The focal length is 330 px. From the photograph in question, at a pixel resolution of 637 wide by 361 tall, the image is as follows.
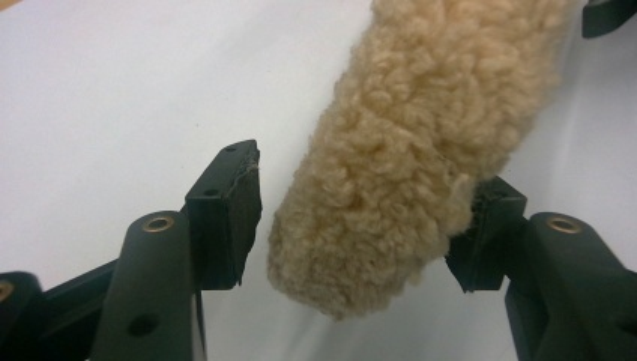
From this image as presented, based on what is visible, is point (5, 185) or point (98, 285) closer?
point (98, 285)

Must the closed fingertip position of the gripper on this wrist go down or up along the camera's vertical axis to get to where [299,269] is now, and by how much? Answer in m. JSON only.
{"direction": "down", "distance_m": 0.026}

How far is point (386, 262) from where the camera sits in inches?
2.92

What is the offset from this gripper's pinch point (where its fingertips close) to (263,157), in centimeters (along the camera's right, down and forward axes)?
(-3.6, -0.9, 7.7)

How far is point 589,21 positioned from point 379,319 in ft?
0.551

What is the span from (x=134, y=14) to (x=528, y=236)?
1.074 feet

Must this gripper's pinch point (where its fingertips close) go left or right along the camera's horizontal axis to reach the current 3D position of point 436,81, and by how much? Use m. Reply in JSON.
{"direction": "right", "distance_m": 0.020}

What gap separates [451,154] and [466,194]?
0.033 ft

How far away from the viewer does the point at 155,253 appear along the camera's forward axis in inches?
2.64

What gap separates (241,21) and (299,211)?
238 millimetres

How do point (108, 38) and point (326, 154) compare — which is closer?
point (326, 154)

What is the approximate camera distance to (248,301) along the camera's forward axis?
141mm

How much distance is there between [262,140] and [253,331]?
0.104m

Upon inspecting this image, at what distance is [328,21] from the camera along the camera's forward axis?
0.259m

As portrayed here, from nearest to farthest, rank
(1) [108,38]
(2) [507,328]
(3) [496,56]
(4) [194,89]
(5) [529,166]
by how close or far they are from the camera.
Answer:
1. (3) [496,56]
2. (2) [507,328]
3. (5) [529,166]
4. (4) [194,89]
5. (1) [108,38]

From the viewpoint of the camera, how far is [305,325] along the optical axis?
0.442 feet

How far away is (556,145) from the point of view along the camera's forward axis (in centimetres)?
18.1

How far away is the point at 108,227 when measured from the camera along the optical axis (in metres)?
0.163

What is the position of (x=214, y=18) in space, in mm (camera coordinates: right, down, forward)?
(-86, -134, 268)

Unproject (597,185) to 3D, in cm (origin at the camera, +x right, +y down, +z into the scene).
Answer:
(14.3, 0.3, 16.6)

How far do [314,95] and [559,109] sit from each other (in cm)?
15.0

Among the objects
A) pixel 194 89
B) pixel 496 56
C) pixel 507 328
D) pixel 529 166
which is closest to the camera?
pixel 496 56

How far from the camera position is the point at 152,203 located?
17.0 cm

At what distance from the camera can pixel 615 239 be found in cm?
14.9

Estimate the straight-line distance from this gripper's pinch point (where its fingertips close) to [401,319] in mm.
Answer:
74

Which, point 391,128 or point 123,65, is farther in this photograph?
point 123,65

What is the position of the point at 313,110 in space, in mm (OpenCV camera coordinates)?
(-3, -44, 204)
